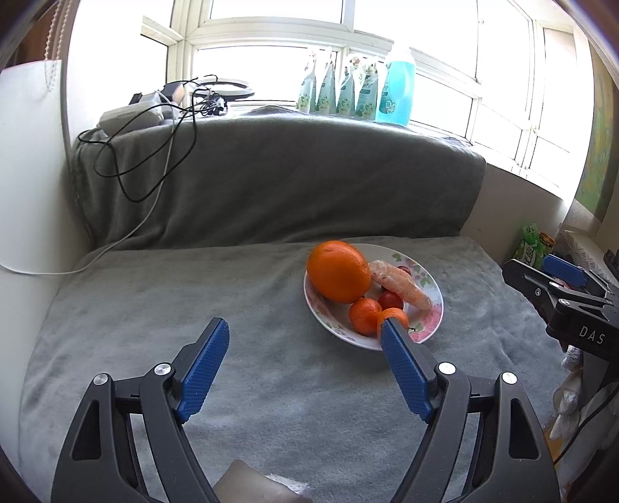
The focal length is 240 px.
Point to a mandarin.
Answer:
(393, 313)

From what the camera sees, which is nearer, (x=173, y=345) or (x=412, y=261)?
(x=173, y=345)

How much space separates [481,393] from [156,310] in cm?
31.6

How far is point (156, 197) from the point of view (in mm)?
325

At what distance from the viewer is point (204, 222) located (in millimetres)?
371

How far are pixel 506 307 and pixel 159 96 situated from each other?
2.341 feet

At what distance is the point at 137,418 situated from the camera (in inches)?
5.66

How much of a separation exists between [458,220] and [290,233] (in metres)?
0.378

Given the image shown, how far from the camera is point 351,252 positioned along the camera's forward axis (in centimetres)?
25.2

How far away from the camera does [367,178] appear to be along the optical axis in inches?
14.76

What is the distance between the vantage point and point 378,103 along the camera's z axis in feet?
2.043

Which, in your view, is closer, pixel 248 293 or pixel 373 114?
pixel 248 293

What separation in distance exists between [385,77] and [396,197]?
19.20 inches

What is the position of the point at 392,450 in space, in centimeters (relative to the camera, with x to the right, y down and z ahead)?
(7.7, 17.0, 14.7)

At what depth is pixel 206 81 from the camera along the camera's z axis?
66.6cm

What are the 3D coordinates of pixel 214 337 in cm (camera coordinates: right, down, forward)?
(-3.9, 3.4, 9.2)

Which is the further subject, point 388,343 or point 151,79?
point 151,79

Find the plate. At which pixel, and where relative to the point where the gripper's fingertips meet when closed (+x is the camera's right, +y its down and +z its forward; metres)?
[430, 286], offset (0.169, 0.005, 0.157)

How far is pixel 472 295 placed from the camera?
0.313 m
